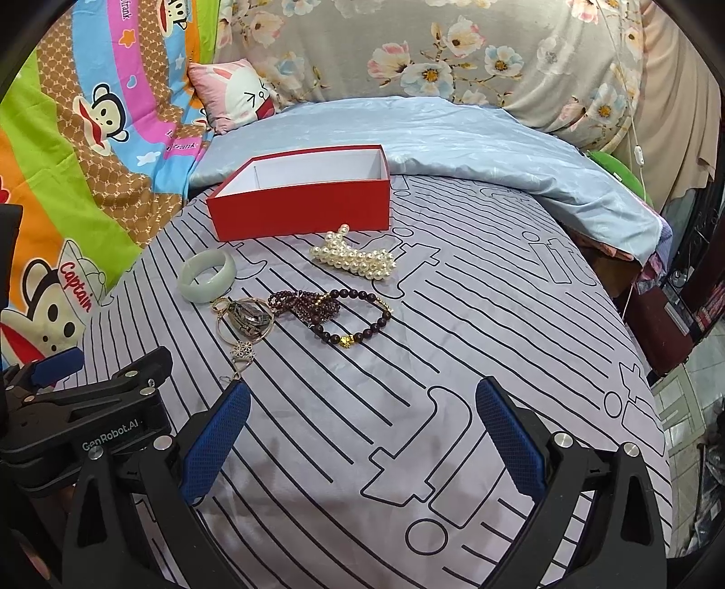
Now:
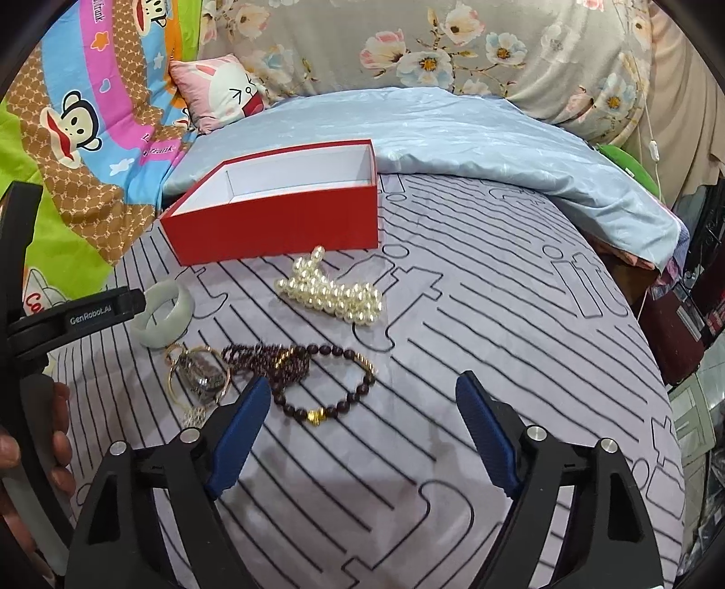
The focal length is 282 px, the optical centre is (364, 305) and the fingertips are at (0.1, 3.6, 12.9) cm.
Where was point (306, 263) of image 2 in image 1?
[336, 235]
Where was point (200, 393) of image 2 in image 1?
[249, 329]
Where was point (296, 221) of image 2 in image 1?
[324, 206]
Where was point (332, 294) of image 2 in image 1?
[357, 257]
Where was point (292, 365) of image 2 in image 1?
[327, 305]
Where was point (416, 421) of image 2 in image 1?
[423, 344]
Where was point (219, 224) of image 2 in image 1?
[260, 206]
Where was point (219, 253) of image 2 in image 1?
[255, 231]
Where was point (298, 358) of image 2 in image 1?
[332, 300]
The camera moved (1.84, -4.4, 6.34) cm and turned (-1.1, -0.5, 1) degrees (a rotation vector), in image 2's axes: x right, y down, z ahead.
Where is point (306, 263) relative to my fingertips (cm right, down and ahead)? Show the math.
Same point in image 1: (336, 235)
Lens distortion: small
With the camera's turn undone = (336, 235) rotated by (1.1, 0.5, -1) degrees = (337, 230)
Parallax in y = 230 - 263 = -33 px
Pixels from centre = 230 - 305 = -75 px
Depth = (focal length · move down - pixels from centre · move ahead) / parallax = (282 · (-4.4) - (-75) · 6.34) / (-33) = (-1240.8 - (-475.5)) / (-33) = -765.3 / (-33) = 23.2 cm
Right of the camera = (x - centre x) · depth / focal length = (306 - 364) · 23.2 / 282 = -4.8 cm
Down from the camera = (y - centre y) · depth / focal length = (263 - 305) · 23.2 / 282 = -3.5 cm
Offset = (right, down, depth) - fingertips = (-4.8, -3.5, 23.2) - (0.1, 3.6, 12.9) = (-4.9, -7.1, 10.3) cm
Would closing now pinch that exact spot? no
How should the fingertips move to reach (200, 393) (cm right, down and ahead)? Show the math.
Same point in image 1: (249, 329)
Lens distortion: too large to triangulate
Depth ≈ 16.8 cm
Right of the camera ≈ -11.6 cm
Down from the camera ≈ 6.3 cm
Offset = (right, down, depth) - fingertips = (-11.6, 6.3, 16.8) - (0.1, 3.6, 12.9) = (-11.7, 2.7, 3.9) cm
Would closing now pinch that exact spot? no
